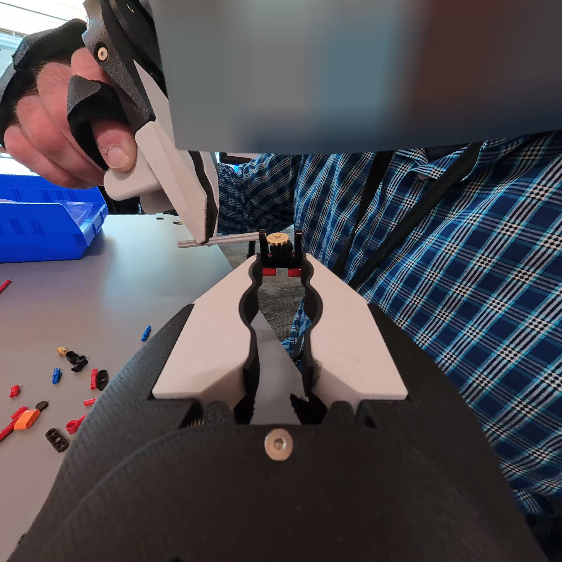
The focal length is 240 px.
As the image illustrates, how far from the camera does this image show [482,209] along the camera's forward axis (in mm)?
162

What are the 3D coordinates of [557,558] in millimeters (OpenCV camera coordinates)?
(252, 253, 215)

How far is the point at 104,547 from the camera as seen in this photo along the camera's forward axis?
3.7cm

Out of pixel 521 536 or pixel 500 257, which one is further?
pixel 500 257

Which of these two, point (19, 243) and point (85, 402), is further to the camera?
point (19, 243)

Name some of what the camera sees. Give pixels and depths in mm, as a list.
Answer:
- small black lego assembly (279,255): 137 mm
- axle (231,240): 140 mm
- tan gear (277,237): 139 mm
- grey table (91,289): 362 mm

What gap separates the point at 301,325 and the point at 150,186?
28.0cm

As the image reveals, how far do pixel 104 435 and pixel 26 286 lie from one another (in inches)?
17.63

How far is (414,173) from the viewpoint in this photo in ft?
0.67

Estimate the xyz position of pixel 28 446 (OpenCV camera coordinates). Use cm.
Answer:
(-20.1, 13.2, 18.7)

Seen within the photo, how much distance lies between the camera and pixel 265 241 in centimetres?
13.6

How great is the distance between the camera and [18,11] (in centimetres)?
373.6

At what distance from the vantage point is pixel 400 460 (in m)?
0.05

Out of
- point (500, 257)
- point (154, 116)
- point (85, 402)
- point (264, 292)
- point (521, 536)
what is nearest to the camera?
point (521, 536)

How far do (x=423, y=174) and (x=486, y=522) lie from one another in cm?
22.0

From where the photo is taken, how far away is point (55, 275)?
380mm

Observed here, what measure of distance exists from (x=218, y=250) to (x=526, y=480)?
531mm

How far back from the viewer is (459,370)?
0.17 m
